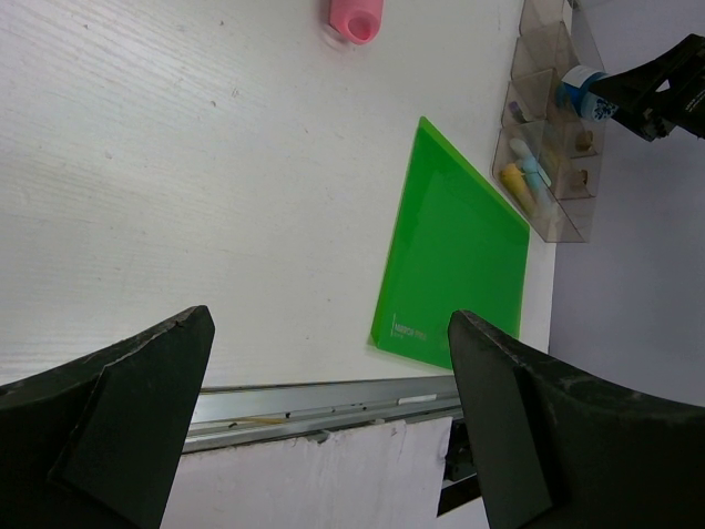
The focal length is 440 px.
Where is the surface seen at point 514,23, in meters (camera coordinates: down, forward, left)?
(-0.342, 0.620, -0.231)

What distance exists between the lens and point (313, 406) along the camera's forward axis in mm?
370

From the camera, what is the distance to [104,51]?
24.1cm

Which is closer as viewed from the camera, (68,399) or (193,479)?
(68,399)

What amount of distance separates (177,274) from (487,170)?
430 millimetres

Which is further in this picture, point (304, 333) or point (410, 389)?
point (410, 389)

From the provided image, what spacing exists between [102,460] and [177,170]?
0.22 m

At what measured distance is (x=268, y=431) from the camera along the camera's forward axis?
0.34 metres

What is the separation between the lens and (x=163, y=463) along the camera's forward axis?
0.11 meters

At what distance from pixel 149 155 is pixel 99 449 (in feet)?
0.71

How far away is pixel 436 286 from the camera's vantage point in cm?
48.2

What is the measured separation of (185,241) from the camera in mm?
277

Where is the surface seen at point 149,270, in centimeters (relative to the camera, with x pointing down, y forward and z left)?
(0.3, 26.1, 12.4)

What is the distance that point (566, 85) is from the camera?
2.056ft

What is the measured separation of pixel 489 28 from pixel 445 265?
1.062ft

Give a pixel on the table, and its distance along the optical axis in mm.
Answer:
(165, 163), 267 mm

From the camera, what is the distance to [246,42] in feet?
1.00

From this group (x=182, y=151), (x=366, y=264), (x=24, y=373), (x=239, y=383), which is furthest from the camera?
(x=366, y=264)
